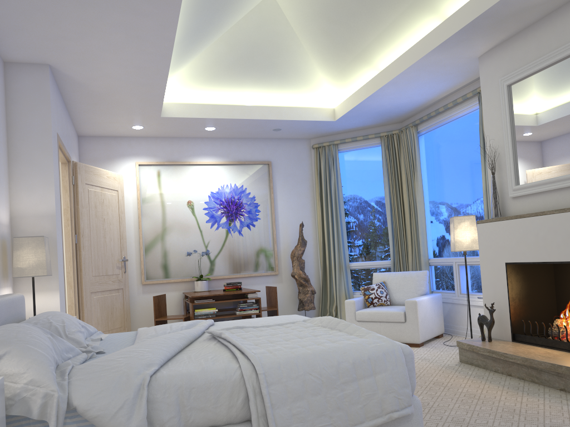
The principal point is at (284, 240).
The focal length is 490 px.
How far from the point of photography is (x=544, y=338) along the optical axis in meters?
3.51

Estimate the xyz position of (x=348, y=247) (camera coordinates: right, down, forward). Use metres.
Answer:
(0.83, 0.09, 6.41)

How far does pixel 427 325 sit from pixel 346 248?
1790 millimetres

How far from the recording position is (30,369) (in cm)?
165

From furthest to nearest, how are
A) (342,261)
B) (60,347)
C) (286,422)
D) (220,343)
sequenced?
1. (342,261)
2. (220,343)
3. (60,347)
4. (286,422)

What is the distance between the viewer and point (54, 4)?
9.52 ft

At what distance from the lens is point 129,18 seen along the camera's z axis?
311 centimetres

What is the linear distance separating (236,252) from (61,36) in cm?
338

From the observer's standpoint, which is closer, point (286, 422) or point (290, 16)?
point (286, 422)

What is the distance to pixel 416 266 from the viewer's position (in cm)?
580

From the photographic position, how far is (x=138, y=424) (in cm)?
172

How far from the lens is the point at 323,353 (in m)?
2.04

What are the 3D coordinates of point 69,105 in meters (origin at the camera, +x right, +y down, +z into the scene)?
(-2.03, -1.27, 4.65)

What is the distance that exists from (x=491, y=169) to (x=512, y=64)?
0.82 meters

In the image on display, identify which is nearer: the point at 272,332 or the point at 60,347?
the point at 60,347

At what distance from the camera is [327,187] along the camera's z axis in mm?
6370

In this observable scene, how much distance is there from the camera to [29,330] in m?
1.90

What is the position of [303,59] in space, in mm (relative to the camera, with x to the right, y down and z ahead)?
(193, -1933, 5266)

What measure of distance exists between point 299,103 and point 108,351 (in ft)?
13.2

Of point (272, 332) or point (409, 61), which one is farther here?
point (409, 61)

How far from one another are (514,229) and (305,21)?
2.74 metres

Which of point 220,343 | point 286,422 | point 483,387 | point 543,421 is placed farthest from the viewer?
point 483,387

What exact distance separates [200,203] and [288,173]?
122cm
